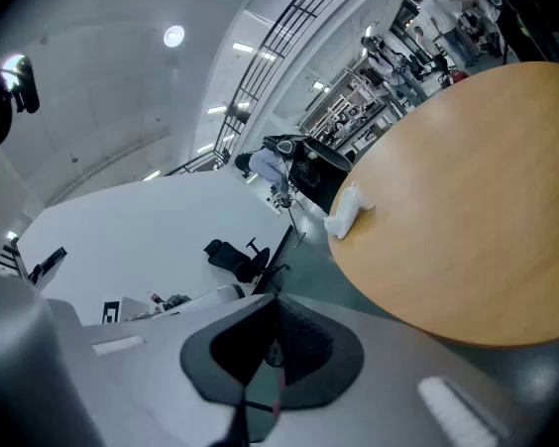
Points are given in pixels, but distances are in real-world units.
Distance (point (372,212), point (203,129))	5.25 meters
which nearer point (257,134) vs point (299,323)	Point (299,323)
point (226,163) distance from viewpoint	4.77 meters
